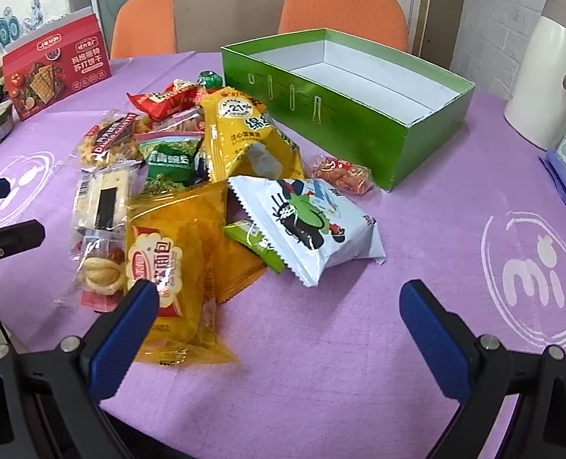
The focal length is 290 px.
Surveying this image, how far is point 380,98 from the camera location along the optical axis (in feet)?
1.174

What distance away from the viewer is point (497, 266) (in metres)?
0.188

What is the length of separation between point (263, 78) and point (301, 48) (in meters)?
0.179

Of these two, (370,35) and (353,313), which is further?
(370,35)

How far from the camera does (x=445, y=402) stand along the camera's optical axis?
0.132 metres

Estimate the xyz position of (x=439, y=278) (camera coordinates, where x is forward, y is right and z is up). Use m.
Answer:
(0.186, 0.115, -0.038)

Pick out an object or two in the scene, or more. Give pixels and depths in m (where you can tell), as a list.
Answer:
- white bag [313, 219]: 0.149 m
- empty green box [387, 140]: 0.209 m
- orange bread pack [164, 275]: 0.133 m
- cream thermos jug [553, 66]
- tall yellow bag [243, 131]: 0.174 m
- cracker pack [102, 199]: 0.204 m

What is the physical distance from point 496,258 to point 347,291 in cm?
13.9

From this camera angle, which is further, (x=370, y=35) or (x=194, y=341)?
(x=370, y=35)

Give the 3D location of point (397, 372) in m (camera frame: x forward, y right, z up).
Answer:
(0.148, 0.069, -0.088)

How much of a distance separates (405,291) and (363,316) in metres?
0.074

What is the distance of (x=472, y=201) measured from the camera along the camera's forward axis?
9.21 inches

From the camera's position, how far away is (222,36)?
0.748m

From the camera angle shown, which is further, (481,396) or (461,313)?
(461,313)

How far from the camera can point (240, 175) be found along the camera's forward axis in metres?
0.175

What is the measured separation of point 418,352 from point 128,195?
0.242 meters

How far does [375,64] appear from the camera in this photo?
37.0 centimetres

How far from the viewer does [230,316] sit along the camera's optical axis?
17.2 centimetres
